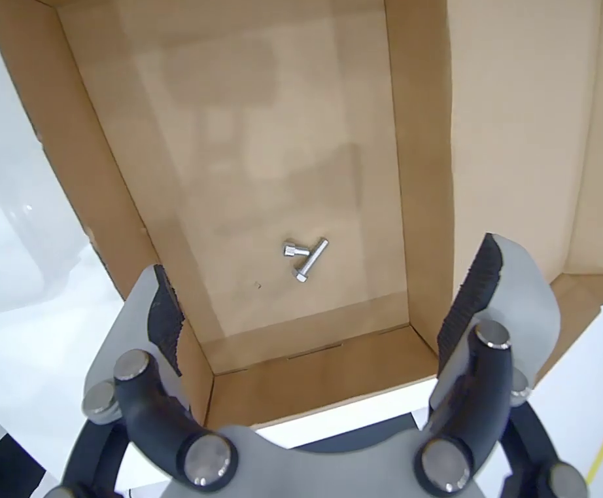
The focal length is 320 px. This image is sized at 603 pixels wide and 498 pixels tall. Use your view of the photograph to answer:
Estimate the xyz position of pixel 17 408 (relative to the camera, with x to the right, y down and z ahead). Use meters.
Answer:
(-0.280, 0.156, 0.317)

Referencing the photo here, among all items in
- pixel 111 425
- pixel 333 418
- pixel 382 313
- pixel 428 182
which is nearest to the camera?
pixel 111 425

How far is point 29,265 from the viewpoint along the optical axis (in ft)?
0.82

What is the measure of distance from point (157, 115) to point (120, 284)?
113 mm

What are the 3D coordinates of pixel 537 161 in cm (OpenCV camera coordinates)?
(18.6, -7.0, 23.0)

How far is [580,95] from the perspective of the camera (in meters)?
0.24

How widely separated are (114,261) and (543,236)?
0.35 metres

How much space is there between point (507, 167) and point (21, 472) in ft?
4.03

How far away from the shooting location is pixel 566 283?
1.046ft

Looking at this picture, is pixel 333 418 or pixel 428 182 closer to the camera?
pixel 428 182

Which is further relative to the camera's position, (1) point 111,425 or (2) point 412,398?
(2) point 412,398

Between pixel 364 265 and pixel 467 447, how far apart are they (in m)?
0.22

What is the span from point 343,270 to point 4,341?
0.30 meters

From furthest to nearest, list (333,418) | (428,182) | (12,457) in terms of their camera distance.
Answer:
(12,457), (333,418), (428,182)

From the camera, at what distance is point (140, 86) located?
0.21 meters

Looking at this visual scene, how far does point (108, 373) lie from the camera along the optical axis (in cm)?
8.7

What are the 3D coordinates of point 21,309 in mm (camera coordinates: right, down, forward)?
(-233, 50, 271)

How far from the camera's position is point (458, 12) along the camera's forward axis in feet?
0.50

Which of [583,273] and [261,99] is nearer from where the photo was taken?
[261,99]

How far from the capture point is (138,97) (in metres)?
0.21

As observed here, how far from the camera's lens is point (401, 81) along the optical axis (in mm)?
208

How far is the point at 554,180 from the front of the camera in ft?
0.84

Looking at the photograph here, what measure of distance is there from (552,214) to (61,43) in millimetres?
399
